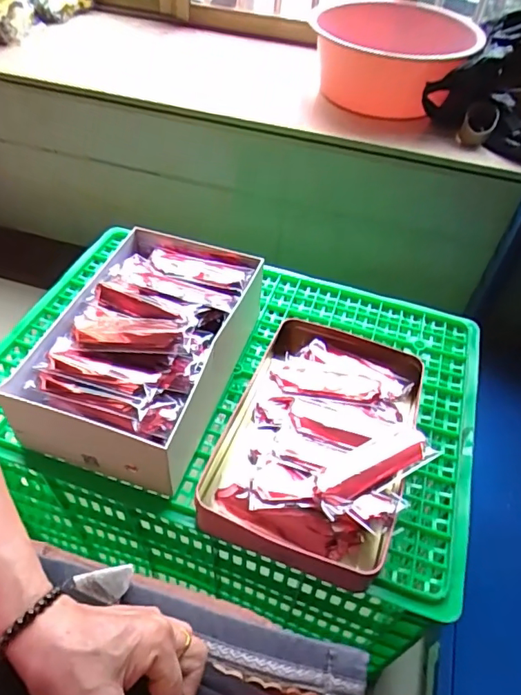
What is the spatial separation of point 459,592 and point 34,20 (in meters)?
1.62

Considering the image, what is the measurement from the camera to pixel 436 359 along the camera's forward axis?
73.8cm

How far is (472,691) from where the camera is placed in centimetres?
78.1

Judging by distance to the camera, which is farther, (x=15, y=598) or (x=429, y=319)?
(x=429, y=319)

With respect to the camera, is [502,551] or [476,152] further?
[476,152]

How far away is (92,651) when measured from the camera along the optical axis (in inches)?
10.83

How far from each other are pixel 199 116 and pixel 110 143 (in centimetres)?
27.1

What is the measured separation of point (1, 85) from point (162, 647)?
1.31 meters

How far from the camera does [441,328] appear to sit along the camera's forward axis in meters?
0.78

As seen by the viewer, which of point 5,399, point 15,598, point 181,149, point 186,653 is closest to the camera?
point 15,598

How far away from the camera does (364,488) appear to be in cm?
51.8

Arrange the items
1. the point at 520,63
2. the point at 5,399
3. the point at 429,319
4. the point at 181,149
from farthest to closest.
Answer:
1. the point at 181,149
2. the point at 520,63
3. the point at 429,319
4. the point at 5,399

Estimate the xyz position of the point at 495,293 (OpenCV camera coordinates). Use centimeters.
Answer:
(48.5, -11.1, 102.3)

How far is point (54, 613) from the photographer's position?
0.927 ft

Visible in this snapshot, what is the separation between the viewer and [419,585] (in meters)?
0.53

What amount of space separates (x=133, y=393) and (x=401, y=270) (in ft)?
2.87

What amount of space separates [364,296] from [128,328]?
391mm

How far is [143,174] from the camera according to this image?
4.073ft

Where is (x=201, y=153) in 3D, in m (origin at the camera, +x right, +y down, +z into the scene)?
(-0.134, -0.442, 1.127)

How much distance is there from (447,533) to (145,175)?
1.05 metres

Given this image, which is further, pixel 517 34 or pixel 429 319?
pixel 517 34

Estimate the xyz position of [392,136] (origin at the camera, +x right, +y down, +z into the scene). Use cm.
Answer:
(27.0, -42.9, 100.7)

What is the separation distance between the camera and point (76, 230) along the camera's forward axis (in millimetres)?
1472
